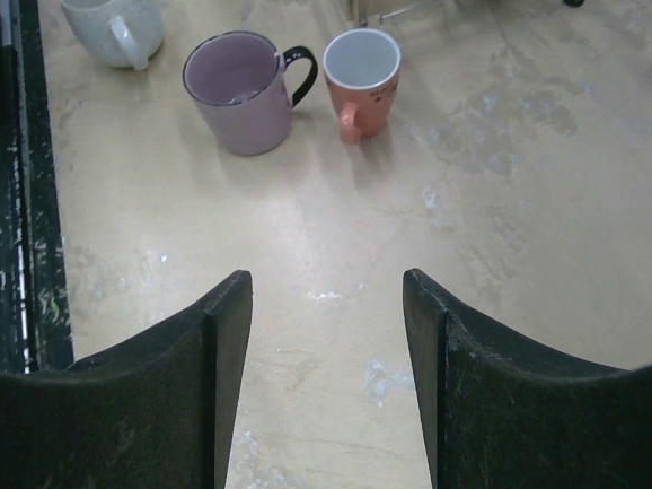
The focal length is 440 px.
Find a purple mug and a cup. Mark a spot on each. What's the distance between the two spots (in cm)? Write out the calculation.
Purple mug: at (234, 72), depth ≈ 44.3 cm
Cup: at (111, 10), depth ≈ 45.0 cm
Offset in the image plane ≈ 14.5 cm
Depth offset = 45.0 − 44.3 = 0.7 cm
Distance = √(offset in the image plane² + depth offset²) = √(14.5² + 0.7²) = 14.5 cm
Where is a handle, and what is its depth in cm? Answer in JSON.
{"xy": [138, 59], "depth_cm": 47.0}
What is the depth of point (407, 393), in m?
0.36
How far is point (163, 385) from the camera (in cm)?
7.2
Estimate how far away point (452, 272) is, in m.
0.39
